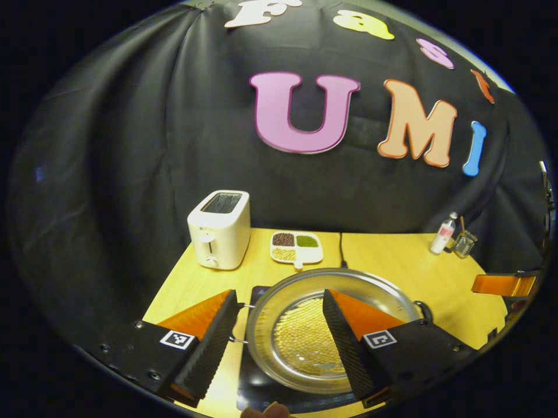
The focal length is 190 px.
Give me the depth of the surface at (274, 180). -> Depth: 567 millimetres.
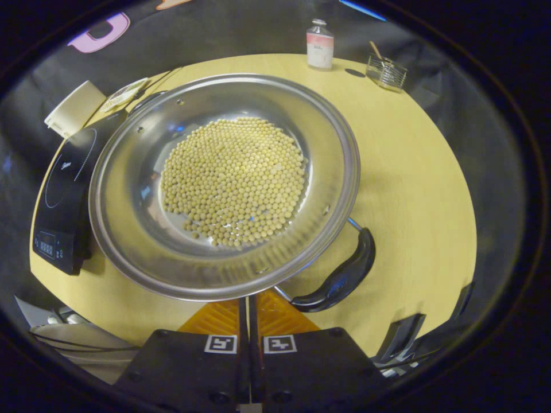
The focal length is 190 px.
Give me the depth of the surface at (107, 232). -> Depth: 124 millimetres.
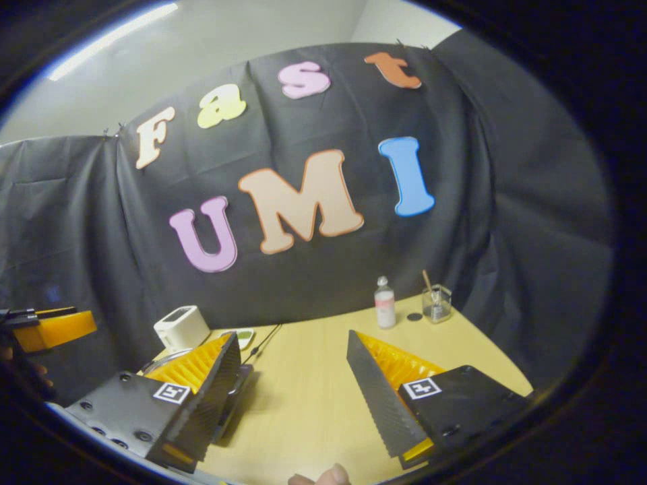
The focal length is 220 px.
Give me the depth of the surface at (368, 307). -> Depth: 790 millimetres.
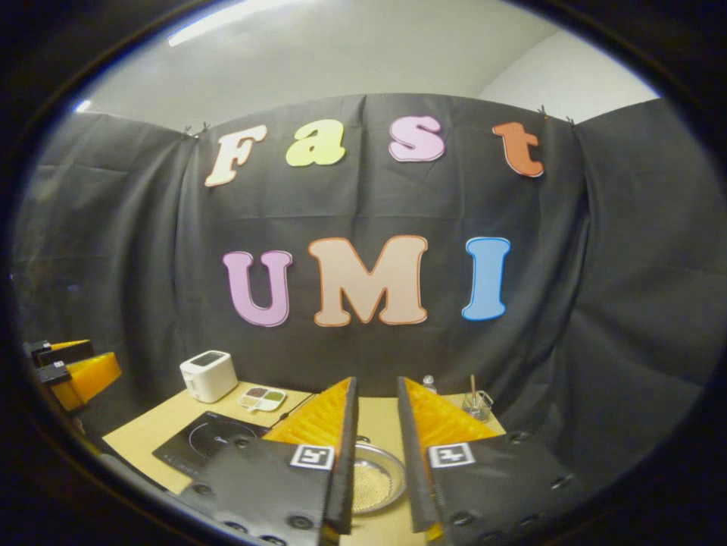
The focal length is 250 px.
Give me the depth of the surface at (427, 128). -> Depth: 825 millimetres.
